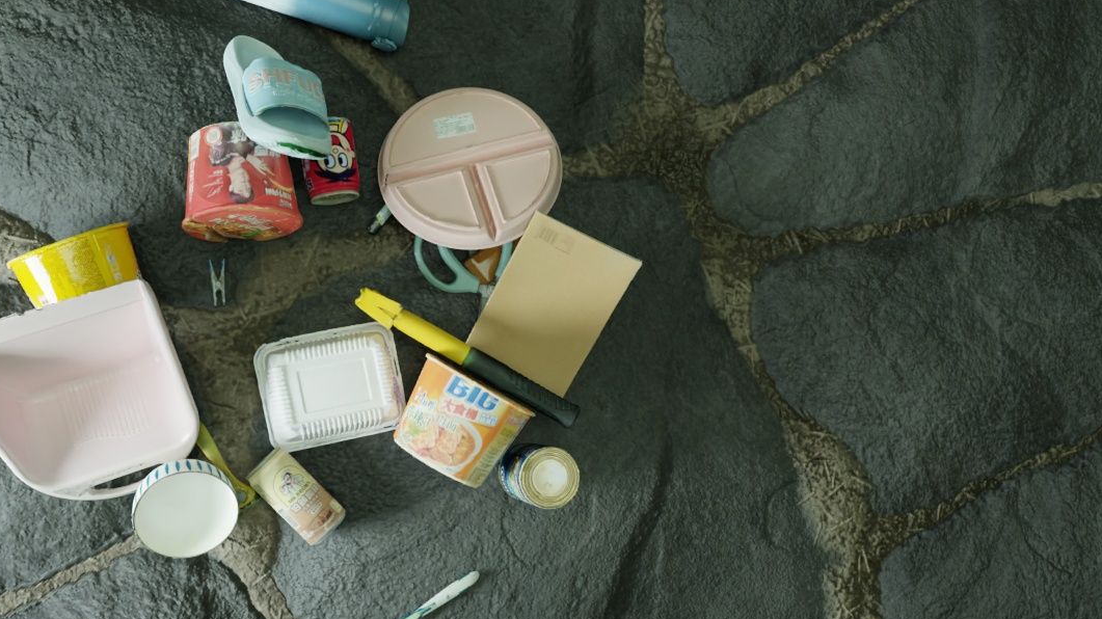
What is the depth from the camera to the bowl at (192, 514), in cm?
109.9
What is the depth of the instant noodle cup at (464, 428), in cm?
114.1
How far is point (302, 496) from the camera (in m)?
1.107
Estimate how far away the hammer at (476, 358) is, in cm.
114.1
